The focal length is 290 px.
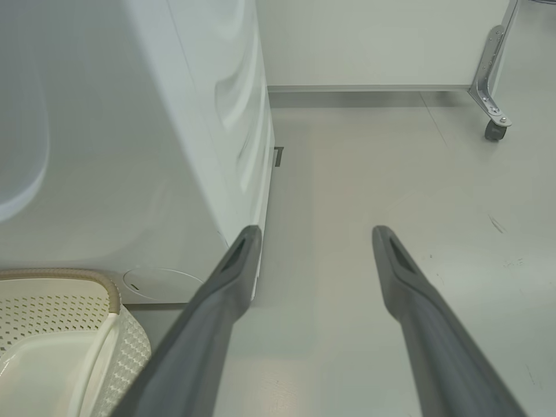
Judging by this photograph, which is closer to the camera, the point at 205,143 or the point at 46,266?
the point at 205,143

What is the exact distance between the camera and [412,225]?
498 mm

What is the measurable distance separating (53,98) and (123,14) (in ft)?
0.26

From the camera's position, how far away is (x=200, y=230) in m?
0.28

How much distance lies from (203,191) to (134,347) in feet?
0.71

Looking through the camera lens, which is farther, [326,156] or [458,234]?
[326,156]

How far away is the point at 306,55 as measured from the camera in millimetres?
689

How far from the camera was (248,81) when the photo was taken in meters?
0.41

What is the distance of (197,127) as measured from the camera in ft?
0.75

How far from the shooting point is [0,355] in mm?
402

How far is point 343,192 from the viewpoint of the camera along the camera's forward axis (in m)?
0.57

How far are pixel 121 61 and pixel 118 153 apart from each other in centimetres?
7.2

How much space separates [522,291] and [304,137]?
1.743 feet

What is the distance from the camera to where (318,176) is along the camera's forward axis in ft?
1.99

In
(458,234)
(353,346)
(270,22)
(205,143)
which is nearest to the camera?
(205,143)

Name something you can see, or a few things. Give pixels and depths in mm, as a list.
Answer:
- caster (493, 130): 625 mm

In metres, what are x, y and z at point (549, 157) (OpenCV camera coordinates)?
(0.617, -0.116, 0.580)

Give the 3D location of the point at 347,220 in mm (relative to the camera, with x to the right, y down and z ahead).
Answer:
(128, 23, 518)
